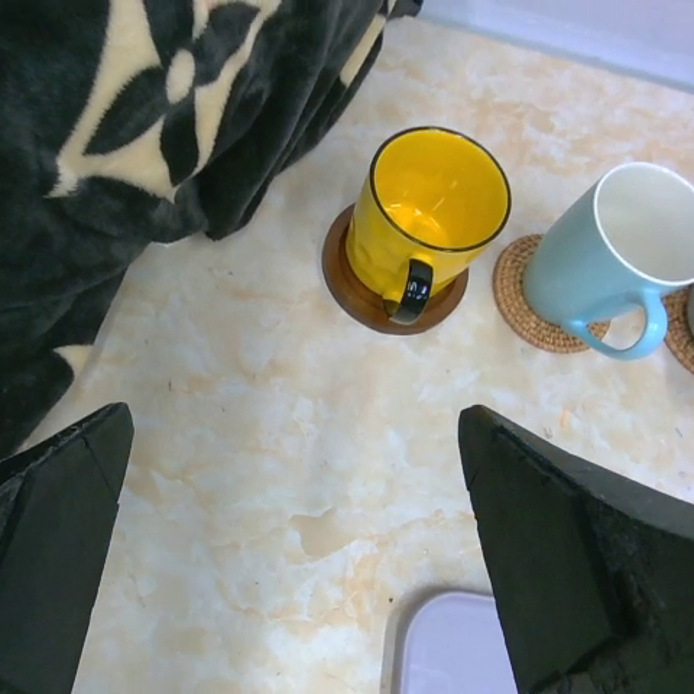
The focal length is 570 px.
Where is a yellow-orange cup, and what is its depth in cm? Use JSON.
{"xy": [434, 201], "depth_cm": 40.5}
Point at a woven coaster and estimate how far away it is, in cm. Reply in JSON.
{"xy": [537, 331], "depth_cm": 41.7}
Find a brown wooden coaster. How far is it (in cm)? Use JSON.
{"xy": [360, 302], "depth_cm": 39.8}
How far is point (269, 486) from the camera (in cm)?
35.8
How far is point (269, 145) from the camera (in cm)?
33.1
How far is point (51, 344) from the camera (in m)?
0.30
